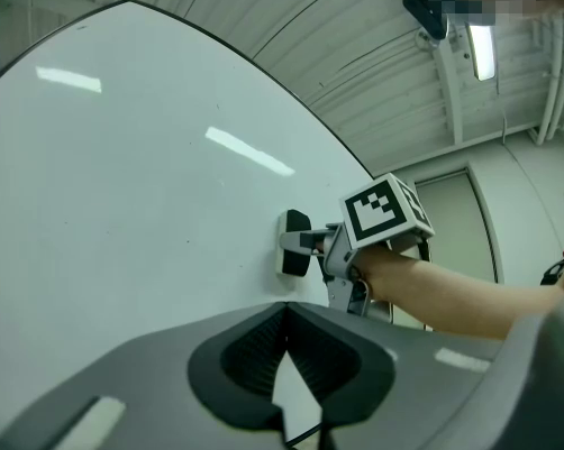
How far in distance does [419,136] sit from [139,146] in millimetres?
2348

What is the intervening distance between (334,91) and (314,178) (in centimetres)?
145.1

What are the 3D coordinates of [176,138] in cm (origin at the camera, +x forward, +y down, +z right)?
(20.2, -12.0, -14.8)

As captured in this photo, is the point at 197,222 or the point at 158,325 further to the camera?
the point at 197,222

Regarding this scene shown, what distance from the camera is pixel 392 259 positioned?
0.573 feet

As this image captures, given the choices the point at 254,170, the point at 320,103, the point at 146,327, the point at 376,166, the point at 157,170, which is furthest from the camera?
the point at 376,166

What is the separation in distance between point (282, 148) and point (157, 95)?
249 mm

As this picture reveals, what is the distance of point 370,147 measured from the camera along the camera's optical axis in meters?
1.763

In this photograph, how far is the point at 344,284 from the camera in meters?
0.199

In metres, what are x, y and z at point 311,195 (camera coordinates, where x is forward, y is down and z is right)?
(0.374, -0.066, 0.067)

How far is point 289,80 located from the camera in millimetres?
1238

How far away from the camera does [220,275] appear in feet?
0.691

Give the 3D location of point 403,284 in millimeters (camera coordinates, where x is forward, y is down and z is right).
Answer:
(161, 68, 137)

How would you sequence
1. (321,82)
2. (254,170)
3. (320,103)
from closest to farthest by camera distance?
(254,170) → (321,82) → (320,103)

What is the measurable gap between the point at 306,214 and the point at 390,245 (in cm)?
18.0

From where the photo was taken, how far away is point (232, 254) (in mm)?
228

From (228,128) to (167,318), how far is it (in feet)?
0.963

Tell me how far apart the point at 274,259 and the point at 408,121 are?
2065 millimetres

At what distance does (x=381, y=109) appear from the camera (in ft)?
4.330

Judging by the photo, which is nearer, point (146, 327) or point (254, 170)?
point (146, 327)

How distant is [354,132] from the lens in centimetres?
163.8

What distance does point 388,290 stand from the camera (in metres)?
0.174

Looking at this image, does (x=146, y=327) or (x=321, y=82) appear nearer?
(x=146, y=327)
